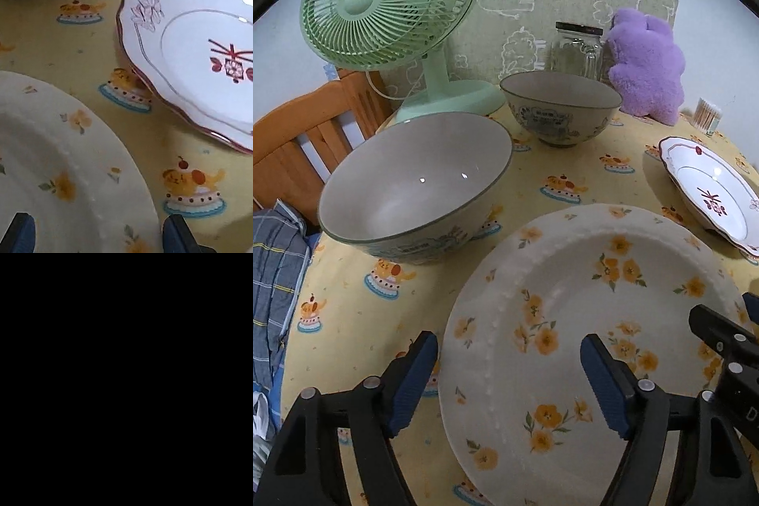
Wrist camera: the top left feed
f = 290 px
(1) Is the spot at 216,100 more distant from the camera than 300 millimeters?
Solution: no
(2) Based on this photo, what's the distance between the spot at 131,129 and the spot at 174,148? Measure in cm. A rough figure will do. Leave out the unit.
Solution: 3
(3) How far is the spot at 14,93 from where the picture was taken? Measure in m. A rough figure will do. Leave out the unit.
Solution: 0.14
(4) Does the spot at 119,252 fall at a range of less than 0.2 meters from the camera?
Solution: yes
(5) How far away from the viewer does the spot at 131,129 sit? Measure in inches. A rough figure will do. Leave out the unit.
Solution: 7
